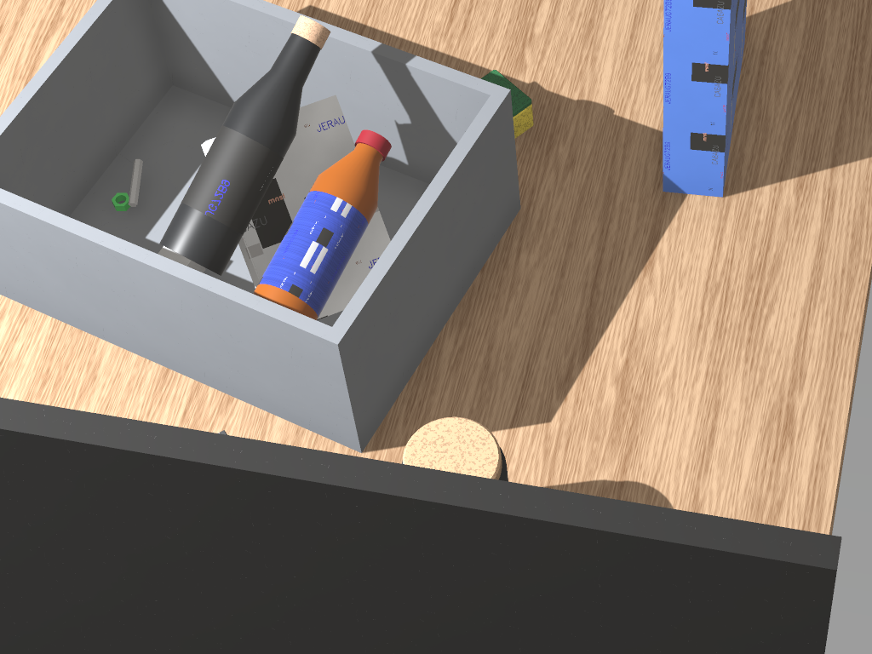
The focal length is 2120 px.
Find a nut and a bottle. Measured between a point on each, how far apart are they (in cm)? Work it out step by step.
Nut: pixel (119, 198), depth ≈ 203.7 cm
Bottle: pixel (245, 156), depth ≈ 180.0 cm
Gap in the image plane ≈ 14.4 cm
Depth gap = 203.7 - 180.0 = 23.7 cm
Straight-line distance = sqrt(gap in the image plane^2 + depth gap^2) = sqrt(14.4^2 + 23.7^2) = 27.7 cm
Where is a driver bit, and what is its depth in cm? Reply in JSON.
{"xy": [135, 182], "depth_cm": 203.3}
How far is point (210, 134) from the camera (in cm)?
207.8
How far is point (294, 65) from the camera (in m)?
1.817
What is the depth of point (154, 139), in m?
2.081
